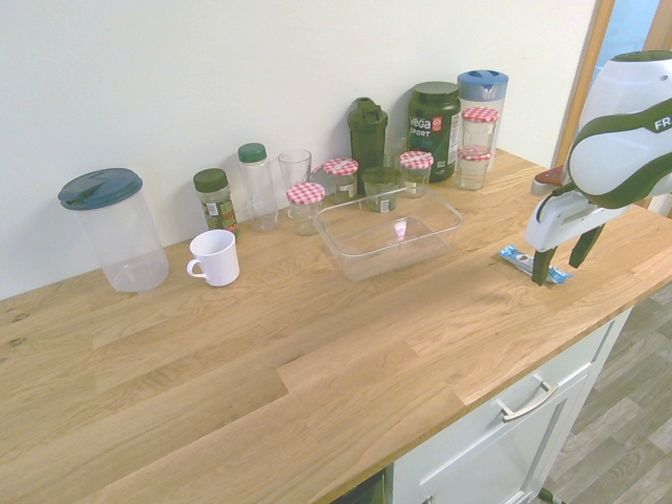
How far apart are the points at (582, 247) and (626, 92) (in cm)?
28.4
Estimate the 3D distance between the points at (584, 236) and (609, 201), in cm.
26.4
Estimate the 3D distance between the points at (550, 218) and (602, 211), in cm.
11.7
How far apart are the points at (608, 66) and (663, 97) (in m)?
0.07
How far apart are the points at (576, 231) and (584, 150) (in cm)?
20.6
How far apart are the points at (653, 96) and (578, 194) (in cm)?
14.6
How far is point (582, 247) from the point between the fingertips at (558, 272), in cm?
5.6
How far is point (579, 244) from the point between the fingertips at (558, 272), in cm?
5.8
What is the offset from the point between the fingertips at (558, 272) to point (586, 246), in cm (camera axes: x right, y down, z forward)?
3.6, -4.5, -2.0
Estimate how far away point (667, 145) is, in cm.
37.9
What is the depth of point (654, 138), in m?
0.39
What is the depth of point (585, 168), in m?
0.45
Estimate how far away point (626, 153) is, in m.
0.41
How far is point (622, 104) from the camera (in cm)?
48.9
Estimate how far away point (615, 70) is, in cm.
48.6
